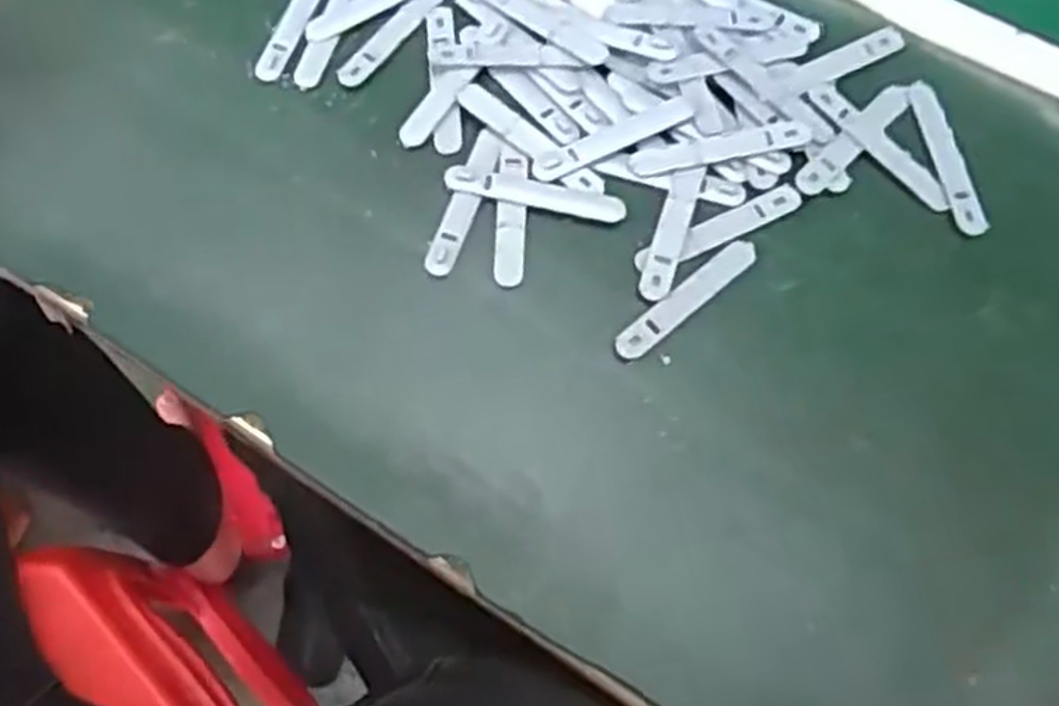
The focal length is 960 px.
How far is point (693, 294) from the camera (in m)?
0.495
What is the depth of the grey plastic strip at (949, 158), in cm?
52.3
